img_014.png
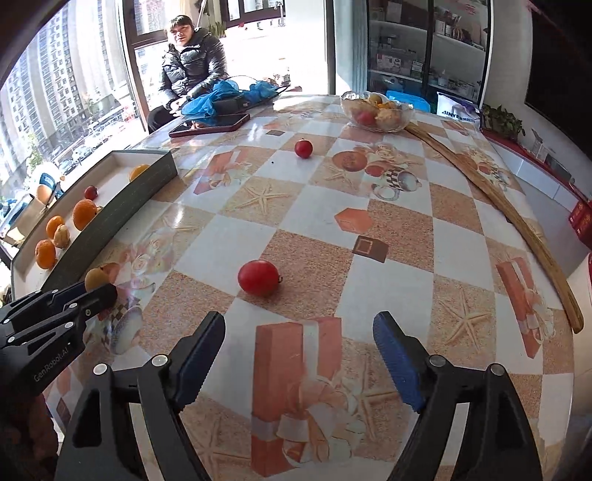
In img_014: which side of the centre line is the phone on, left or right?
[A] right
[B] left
[B]
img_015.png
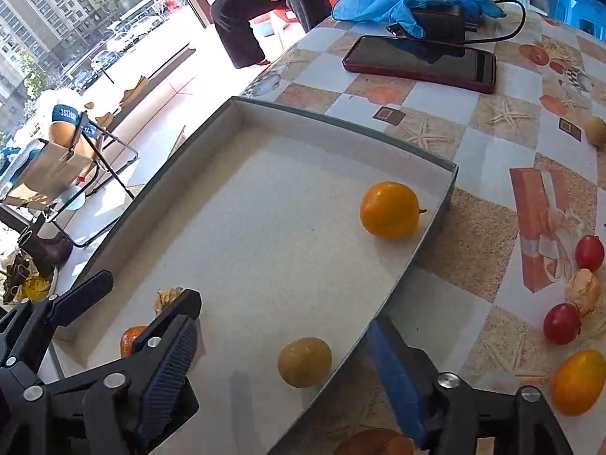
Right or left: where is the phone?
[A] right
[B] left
[A]
